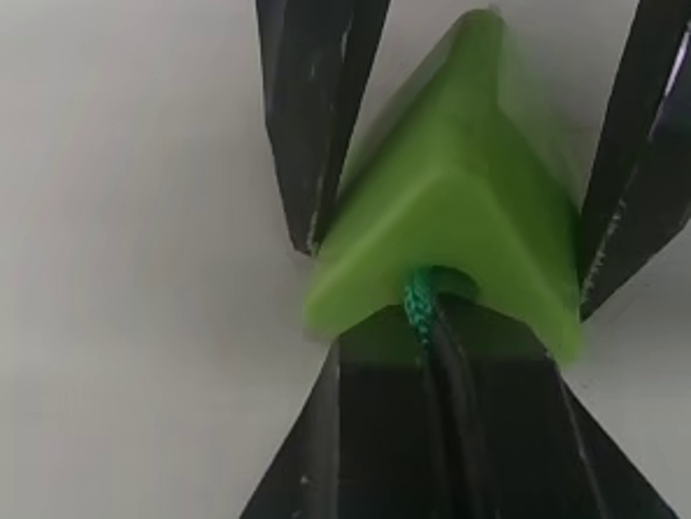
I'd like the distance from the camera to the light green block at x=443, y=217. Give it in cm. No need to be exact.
About 9 cm from the camera.
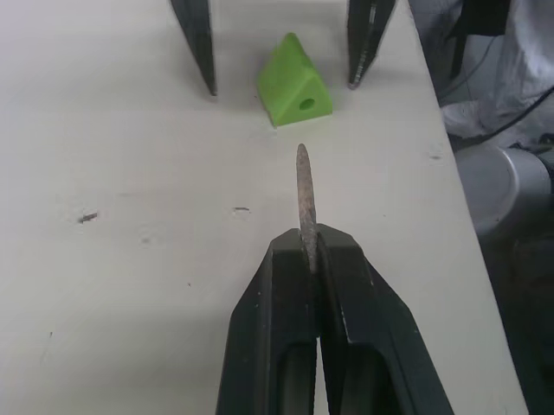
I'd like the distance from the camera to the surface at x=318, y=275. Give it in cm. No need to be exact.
About 8 cm from the camera.
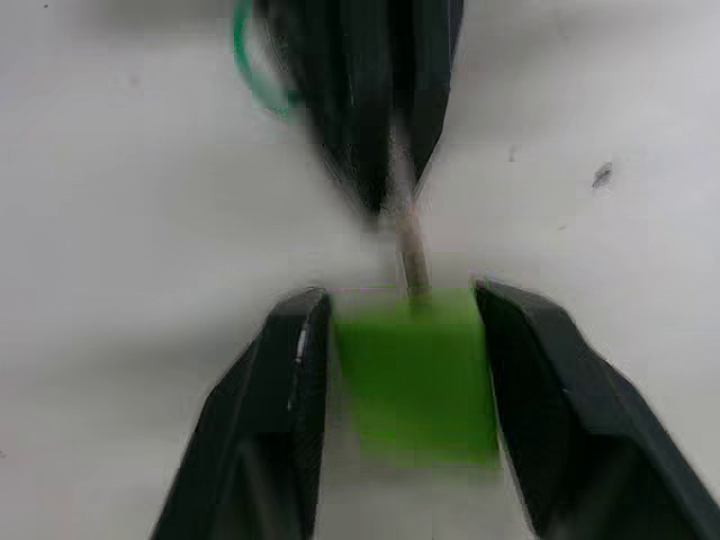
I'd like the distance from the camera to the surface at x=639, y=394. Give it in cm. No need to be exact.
About 6 cm from the camera.
